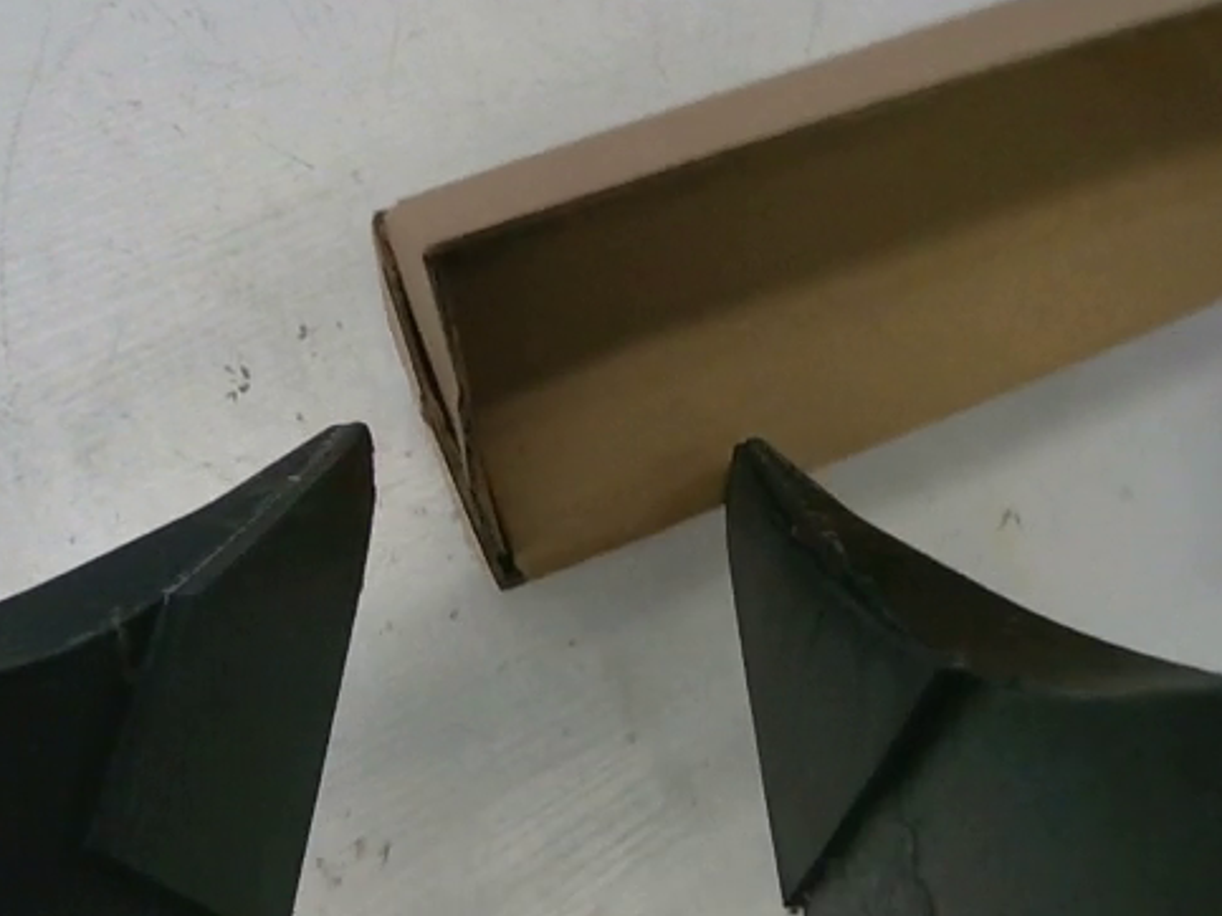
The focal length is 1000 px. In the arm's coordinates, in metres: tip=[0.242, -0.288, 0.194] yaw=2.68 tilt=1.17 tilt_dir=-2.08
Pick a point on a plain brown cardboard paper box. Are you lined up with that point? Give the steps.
Plain brown cardboard paper box: pixel (919, 256)
Spot straight below the gripper: (501, 547)
Offset right in the image ~ 0.077 m
Offset up in the image ~ 0.049 m
Image right, in the arm's axes = (cos(yaw), sin(yaw)) = (cos(2.68), sin(2.68)) = (-0.895, 0.445)
Image up, in the arm's axes = (-sin(yaw), cos(yaw)) = (-0.445, -0.895)
Move = offset right * image right + offset up * image up = 0.077 * (-0.895, 0.445) + 0.049 * (-0.445, -0.895) = (-0.091, -0.010) m
Goal = tip + move = (0.242, -0.288) + (-0.091, -0.010) = (0.151, -0.298) m
Distance to move = sqrt((-0.091)**2 + (-0.010)**2) = 0.092 m
Lined up (within 0.02 m)? 0.092 >= 0.02, so no
